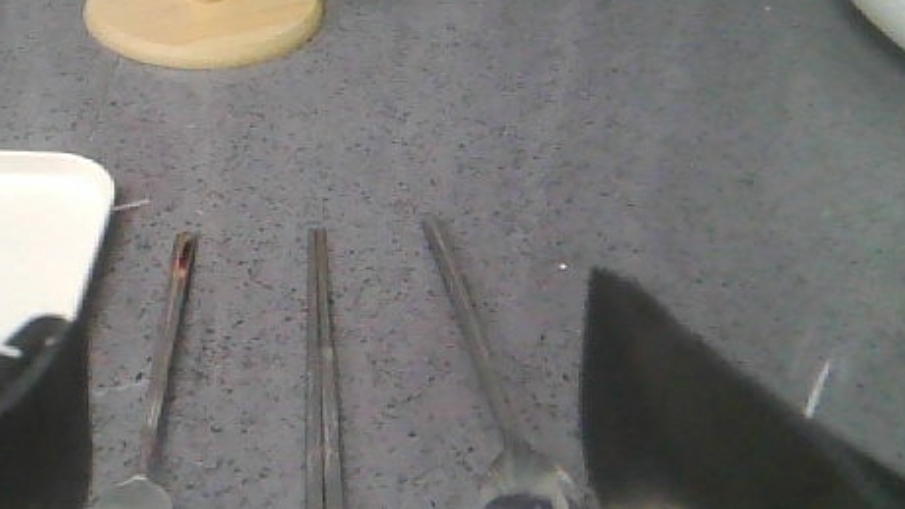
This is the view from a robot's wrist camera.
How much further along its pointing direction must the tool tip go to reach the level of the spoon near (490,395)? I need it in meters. 0.204 meters.
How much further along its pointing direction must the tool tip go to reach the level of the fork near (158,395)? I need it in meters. 0.199 meters.
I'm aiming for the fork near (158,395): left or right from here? Left.
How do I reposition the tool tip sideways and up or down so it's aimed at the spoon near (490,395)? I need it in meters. 0.058 meters right and 0.155 meters down.
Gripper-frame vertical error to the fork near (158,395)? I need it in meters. 0.152 meters down.
